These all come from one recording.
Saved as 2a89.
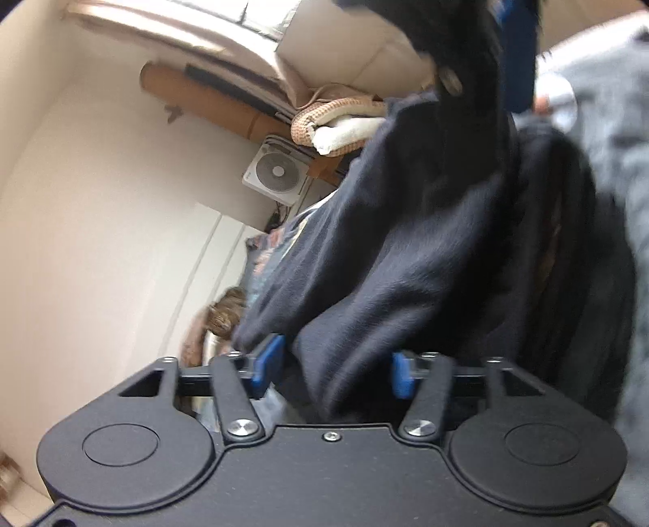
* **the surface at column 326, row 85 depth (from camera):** 121 centimetres
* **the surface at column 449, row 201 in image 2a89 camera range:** 14 centimetres
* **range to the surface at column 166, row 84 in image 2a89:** 139 centimetres
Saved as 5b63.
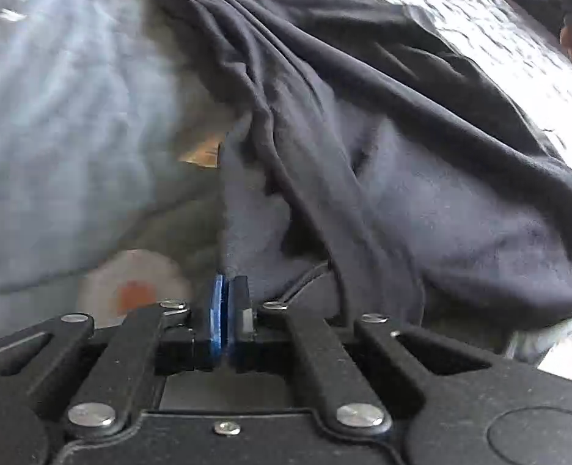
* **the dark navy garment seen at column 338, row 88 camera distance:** 43 centimetres
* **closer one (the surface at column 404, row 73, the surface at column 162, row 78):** The surface at column 162, row 78
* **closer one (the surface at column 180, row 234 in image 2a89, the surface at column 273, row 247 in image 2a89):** The surface at column 273, row 247 in image 2a89
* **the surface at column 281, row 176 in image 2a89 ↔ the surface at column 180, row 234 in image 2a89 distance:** 70 centimetres
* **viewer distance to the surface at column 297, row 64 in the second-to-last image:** 115 centimetres
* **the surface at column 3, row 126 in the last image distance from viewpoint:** 32 centimetres
